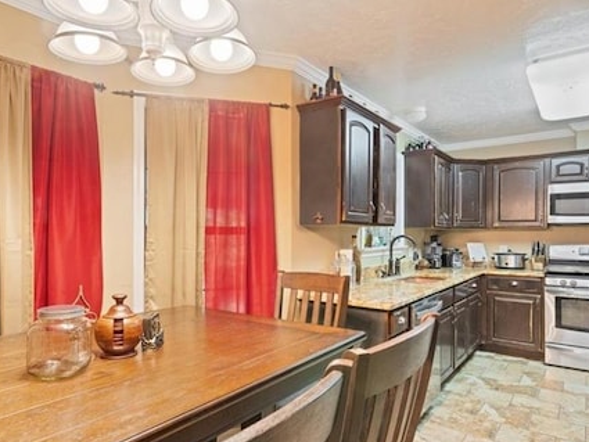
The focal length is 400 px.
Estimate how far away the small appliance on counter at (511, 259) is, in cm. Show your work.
Endpoints: (492, 257), (527, 259)
Actual size ~ 39.5 cm
Size in the image = sqrt((527 - 492)**2 + (259 - 257)**2) = 35 px
Depth = focal length * actual size / size in the image = 400 * 39.5 / 35 = 451.4 cm
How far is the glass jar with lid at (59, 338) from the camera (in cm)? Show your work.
Endpoints: (59, 304), (59, 379)
Actual size ~ 23.3 cm
Size in the image = 379 - 304 = 75 px
Depth = focal length * actual size / size in the image = 400 * 23.3 / 75 = 124.3 cm
